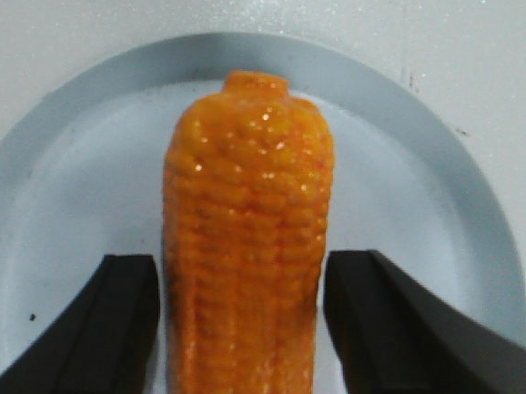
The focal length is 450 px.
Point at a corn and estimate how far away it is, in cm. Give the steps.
Location: (249, 162)
Edges: (164, 232), (324, 232)
Size in the image = 324 - 164 = 160 px
Real size ~ 4.0 cm
Distance = focal length * real size / size in the image = 450 * 4.0 / 160 = 11.2 cm
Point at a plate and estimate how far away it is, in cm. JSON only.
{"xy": [65, 194], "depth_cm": 14.9}
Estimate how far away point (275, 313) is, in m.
0.106
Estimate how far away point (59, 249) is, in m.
0.147
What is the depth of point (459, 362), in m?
0.071
